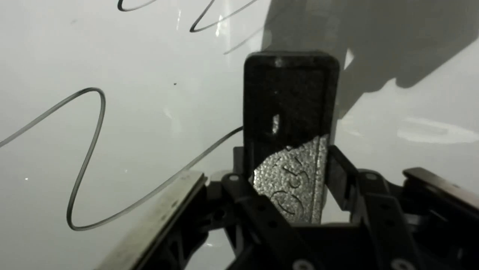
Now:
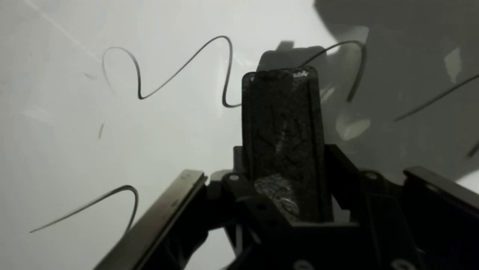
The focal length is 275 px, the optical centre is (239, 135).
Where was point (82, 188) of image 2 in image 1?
out of view
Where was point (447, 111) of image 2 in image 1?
out of view
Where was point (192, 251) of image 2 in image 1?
on the gripper
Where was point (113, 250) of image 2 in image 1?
on the gripper
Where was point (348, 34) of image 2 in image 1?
out of view
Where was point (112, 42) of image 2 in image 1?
out of view
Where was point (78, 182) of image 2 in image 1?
out of view
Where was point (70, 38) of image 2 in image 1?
out of view
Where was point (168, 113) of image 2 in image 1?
out of view
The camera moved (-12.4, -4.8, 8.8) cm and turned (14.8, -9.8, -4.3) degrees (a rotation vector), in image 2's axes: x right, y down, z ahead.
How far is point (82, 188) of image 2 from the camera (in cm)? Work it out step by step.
In image 1: out of view, so can't triangulate
Depth by eye ≈ 23.9 cm
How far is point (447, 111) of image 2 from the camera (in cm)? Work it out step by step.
In image 1: out of view, so can't triangulate
Depth by eye ≈ 17.1 cm
